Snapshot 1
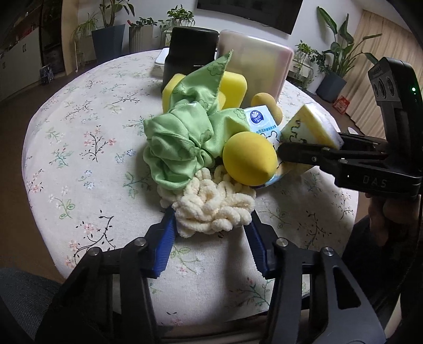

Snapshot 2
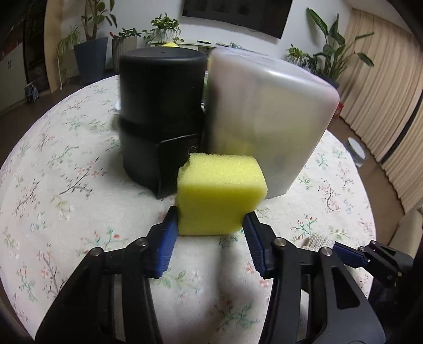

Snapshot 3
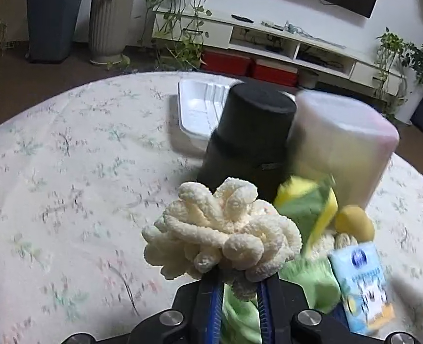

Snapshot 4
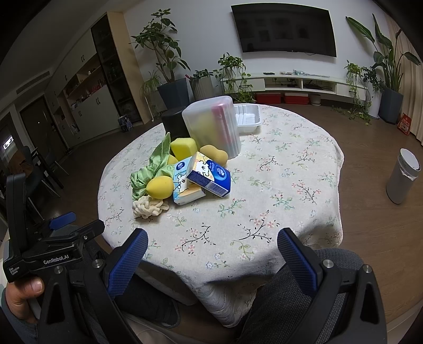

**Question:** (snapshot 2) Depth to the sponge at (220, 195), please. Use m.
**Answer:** 0.093

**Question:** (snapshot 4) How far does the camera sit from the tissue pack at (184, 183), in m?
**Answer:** 0.267

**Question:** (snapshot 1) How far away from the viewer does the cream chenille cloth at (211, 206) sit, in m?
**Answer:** 0.099

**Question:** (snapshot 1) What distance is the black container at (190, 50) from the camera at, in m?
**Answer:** 0.177

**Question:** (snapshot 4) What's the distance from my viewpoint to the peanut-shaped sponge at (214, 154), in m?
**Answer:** 0.309

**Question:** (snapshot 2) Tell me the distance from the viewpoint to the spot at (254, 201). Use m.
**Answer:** 0.099

